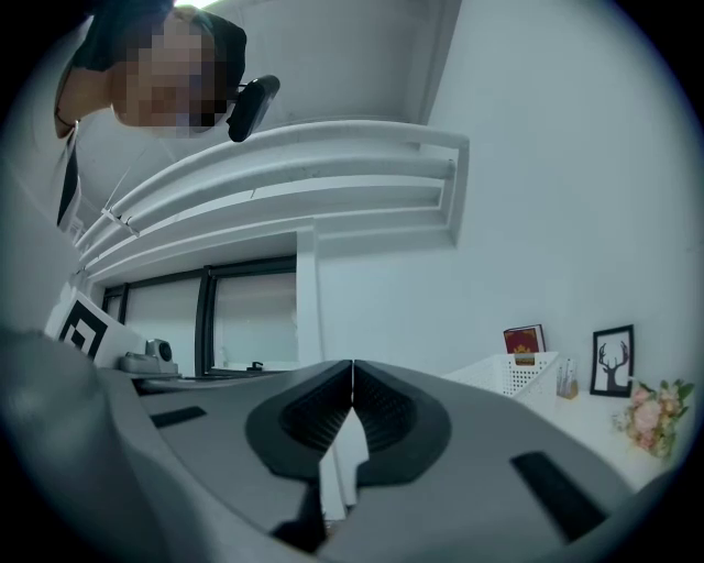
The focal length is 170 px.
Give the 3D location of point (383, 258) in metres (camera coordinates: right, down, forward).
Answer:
(0.169, -0.103, 0.941)

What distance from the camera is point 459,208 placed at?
892 millimetres

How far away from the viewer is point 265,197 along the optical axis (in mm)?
866

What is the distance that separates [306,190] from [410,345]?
40.94 inches

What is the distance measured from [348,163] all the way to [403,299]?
0.781m

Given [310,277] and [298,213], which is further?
[298,213]

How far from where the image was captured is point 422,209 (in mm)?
1095

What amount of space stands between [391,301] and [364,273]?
0.689 feet

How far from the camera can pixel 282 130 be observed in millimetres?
557

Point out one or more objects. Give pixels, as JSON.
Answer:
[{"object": "red book", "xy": [524, 339]}]

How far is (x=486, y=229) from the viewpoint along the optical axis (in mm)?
710

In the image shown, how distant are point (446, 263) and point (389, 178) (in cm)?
65.6

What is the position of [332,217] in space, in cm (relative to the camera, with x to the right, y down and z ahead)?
(-13.5, -38.0, 102.0)

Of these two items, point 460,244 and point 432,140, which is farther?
point 460,244

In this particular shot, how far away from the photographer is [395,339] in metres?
0.796

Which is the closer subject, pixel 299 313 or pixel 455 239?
pixel 299 313

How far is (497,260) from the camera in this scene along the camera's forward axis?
0.667 m

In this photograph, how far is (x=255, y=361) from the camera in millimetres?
924
